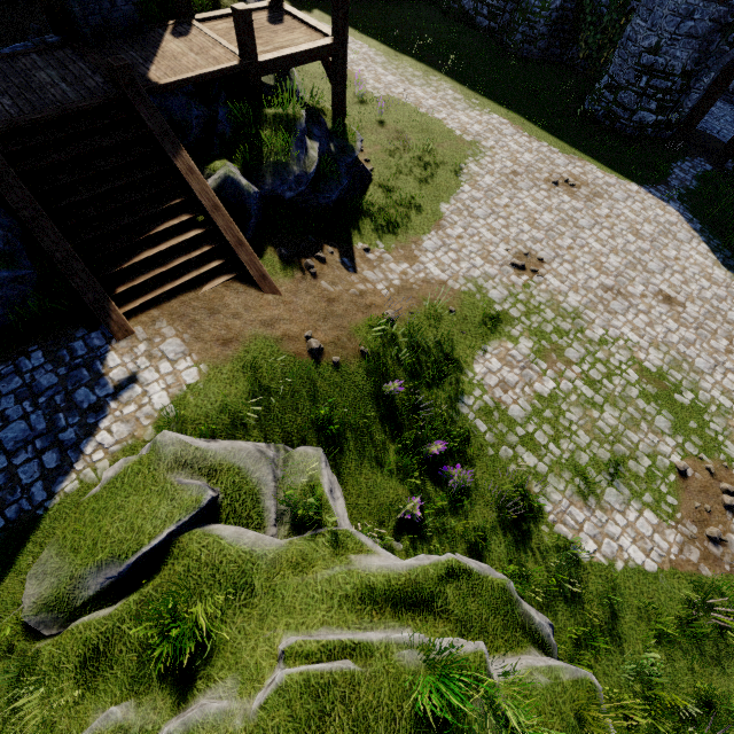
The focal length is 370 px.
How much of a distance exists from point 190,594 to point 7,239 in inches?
289

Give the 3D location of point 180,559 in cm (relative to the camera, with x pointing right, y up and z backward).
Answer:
(-259, -267, -511)

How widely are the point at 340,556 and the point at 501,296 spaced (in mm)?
8894

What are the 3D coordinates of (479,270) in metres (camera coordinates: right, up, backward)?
(3.65, 3.13, -11.84)

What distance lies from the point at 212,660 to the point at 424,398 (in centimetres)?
645

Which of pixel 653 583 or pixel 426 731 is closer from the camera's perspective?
pixel 426 731

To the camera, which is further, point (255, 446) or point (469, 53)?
point (469, 53)

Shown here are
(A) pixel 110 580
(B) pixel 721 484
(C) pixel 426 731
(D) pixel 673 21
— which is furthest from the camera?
(D) pixel 673 21

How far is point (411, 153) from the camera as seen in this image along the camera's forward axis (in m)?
14.9

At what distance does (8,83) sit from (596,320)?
1563cm

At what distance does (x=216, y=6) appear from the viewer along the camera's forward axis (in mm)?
10984

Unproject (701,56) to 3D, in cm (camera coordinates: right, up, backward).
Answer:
(1418, 1316, -1557)

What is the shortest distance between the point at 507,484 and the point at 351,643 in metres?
5.26

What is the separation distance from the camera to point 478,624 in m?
5.61

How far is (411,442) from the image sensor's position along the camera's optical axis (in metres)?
8.66

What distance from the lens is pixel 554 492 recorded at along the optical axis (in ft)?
27.6

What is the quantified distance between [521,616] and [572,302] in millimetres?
9093

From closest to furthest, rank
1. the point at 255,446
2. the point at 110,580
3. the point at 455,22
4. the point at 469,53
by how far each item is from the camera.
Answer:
the point at 110,580 → the point at 255,446 → the point at 469,53 → the point at 455,22

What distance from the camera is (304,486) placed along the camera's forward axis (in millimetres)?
6316

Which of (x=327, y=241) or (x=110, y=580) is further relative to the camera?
(x=327, y=241)

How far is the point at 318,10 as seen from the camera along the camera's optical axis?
22.2 meters

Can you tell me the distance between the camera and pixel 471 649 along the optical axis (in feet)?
16.4

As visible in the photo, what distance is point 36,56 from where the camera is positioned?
27.4 ft
